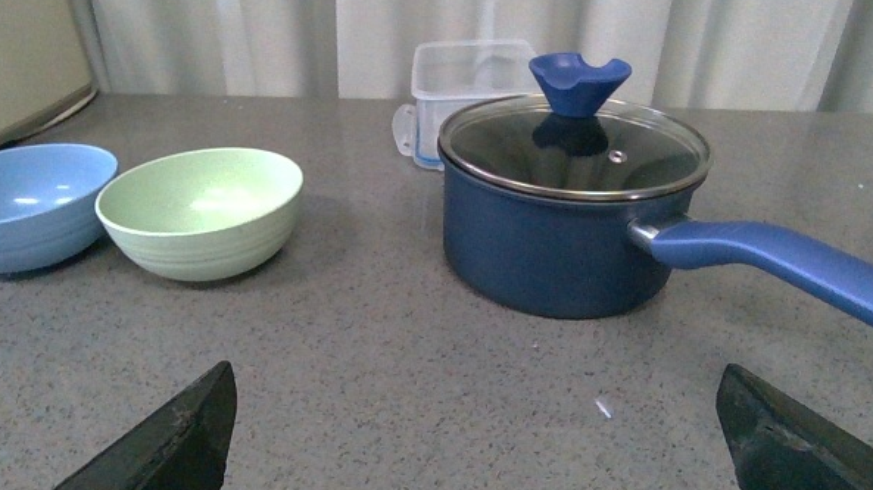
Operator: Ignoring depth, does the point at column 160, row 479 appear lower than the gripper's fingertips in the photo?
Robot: yes
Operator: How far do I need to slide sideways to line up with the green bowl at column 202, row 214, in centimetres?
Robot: left: 17.5
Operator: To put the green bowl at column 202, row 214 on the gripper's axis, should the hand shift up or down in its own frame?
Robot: down
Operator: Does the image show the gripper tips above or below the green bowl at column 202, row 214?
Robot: below
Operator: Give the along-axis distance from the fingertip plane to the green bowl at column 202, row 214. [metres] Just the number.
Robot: 0.327
